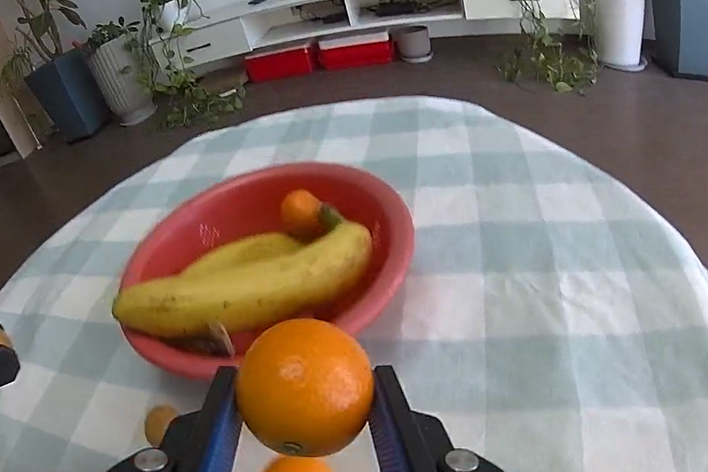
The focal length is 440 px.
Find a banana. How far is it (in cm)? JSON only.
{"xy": [256, 295], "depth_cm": 22.2}
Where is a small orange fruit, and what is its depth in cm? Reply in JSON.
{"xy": [303, 389], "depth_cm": 9.7}
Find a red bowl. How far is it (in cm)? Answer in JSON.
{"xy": [236, 207], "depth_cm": 33.9}
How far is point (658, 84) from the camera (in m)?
1.26
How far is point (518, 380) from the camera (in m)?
0.21
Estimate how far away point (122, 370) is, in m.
0.30
